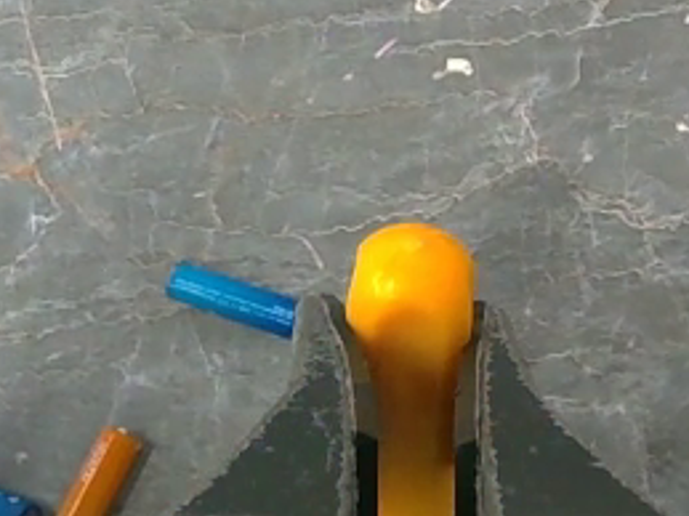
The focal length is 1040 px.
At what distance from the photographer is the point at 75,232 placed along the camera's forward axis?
304mm

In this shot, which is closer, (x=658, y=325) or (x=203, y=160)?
(x=658, y=325)

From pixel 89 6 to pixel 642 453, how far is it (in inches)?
8.71

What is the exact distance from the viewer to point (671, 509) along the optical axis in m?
0.224

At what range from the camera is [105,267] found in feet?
0.973

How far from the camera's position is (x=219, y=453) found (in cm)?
26.4

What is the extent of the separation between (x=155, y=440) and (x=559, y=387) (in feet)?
0.339

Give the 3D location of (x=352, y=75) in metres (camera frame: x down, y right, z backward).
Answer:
(-0.052, 0.003, -0.295)

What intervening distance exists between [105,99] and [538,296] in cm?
14.9

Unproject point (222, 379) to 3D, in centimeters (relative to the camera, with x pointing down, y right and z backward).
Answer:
(3.1, -3.1, -27.2)

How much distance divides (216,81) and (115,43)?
4.1 centimetres

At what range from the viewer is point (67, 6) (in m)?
0.340

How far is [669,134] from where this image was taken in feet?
0.845

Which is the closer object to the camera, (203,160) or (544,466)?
(544,466)

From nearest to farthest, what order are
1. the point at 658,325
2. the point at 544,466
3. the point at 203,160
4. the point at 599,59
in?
the point at 544,466, the point at 658,325, the point at 599,59, the point at 203,160

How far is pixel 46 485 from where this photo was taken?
0.907 ft

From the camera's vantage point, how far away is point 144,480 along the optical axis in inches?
10.55

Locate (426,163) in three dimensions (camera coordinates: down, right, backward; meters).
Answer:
(-0.025, 0.022, -0.276)

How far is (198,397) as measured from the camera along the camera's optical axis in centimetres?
27.2

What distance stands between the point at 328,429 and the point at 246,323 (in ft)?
0.539

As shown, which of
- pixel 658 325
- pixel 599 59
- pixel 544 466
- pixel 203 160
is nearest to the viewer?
pixel 544 466
